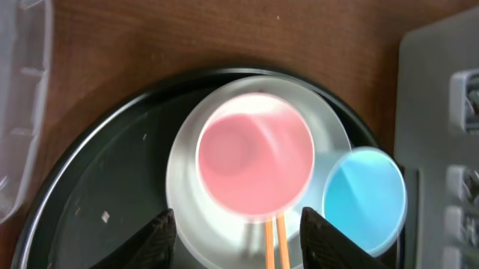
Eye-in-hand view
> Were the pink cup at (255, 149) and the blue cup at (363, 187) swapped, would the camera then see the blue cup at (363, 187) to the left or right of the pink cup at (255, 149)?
Left
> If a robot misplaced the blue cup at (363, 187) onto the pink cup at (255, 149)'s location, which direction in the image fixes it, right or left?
Right
